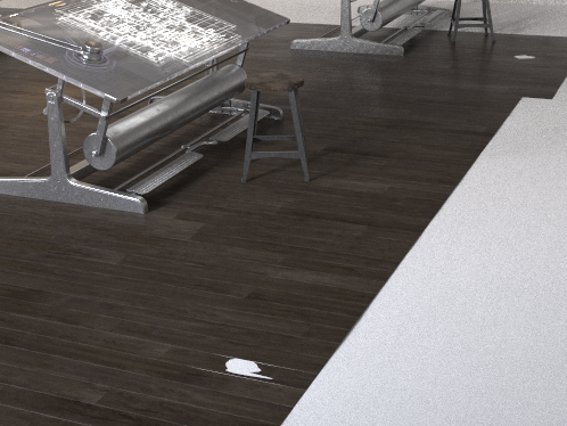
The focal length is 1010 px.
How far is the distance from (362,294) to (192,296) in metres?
0.68

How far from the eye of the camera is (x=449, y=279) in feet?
13.8

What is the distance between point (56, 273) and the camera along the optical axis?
14.3 feet

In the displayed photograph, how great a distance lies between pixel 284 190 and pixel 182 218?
60cm

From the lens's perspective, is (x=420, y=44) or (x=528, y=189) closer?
(x=528, y=189)

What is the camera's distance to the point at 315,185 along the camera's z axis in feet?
17.4

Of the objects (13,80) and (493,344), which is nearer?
(493,344)

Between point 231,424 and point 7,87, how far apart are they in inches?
192

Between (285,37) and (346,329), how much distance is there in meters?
5.47

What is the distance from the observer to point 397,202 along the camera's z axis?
5.04 metres

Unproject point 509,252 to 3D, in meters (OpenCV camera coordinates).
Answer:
(0.99, 0.17, 4.45)

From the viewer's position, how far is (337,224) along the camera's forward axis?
4.78 m

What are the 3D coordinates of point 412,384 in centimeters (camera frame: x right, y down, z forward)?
(44, 57, 346)

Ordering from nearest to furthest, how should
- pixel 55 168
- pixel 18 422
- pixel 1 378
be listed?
pixel 18 422 → pixel 1 378 → pixel 55 168

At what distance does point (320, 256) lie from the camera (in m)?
4.45

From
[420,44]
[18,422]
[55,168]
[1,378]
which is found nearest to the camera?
[18,422]

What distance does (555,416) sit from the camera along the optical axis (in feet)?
10.7

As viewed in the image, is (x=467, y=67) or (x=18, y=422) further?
(x=467, y=67)

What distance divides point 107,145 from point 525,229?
2.07m

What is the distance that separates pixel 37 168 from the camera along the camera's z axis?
569cm

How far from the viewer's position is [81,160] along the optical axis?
19.0ft

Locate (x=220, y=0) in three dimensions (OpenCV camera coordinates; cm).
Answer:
(-40, -135, 632)

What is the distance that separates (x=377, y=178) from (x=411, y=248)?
93cm
